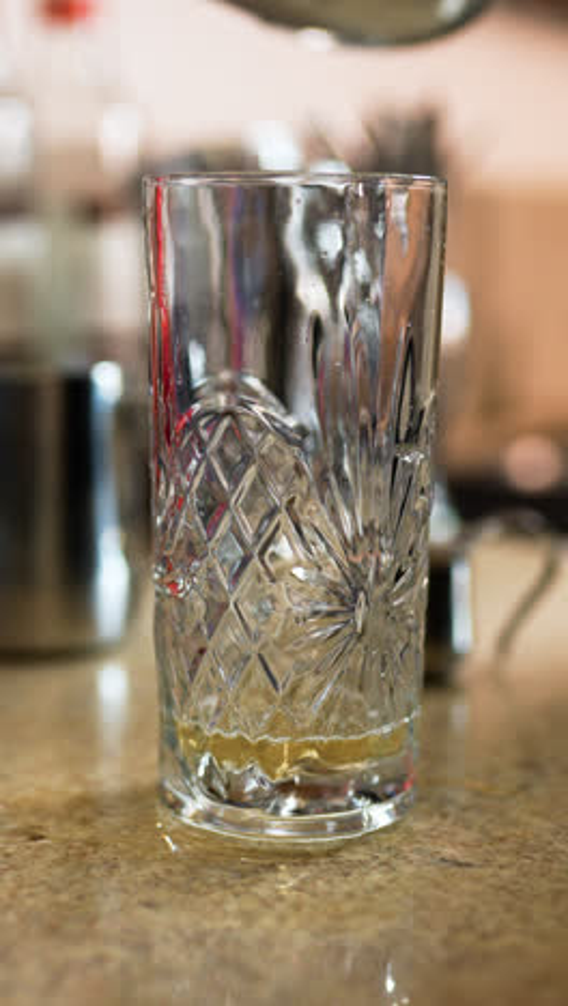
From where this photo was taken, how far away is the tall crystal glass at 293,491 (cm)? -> 48.1 cm.
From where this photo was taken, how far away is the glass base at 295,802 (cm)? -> 47.7 cm.
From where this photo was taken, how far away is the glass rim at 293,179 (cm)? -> 46.4 cm.
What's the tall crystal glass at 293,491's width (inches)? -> 2.5 in.
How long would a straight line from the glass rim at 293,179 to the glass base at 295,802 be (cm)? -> 14.5 cm.
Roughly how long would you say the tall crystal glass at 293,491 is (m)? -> 0.157 m.
